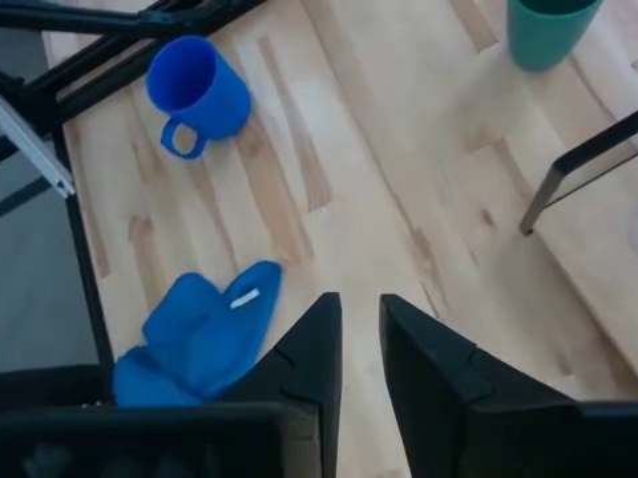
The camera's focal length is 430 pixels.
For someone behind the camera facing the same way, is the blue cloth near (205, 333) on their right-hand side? no
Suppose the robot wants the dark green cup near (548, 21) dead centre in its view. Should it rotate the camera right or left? right
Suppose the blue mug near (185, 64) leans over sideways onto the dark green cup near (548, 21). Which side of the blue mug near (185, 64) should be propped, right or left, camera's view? right
